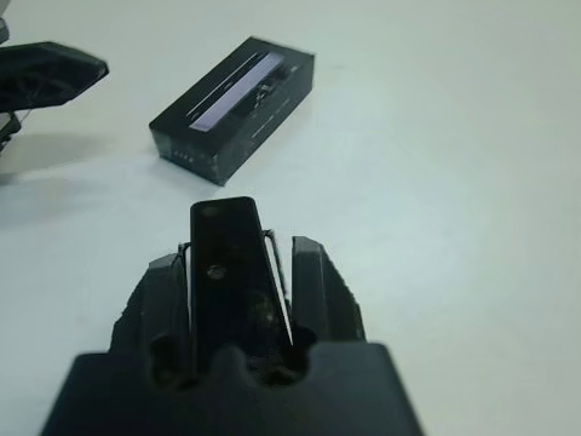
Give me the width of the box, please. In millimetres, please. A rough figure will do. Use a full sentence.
The real width of the box is roughly 57 mm.
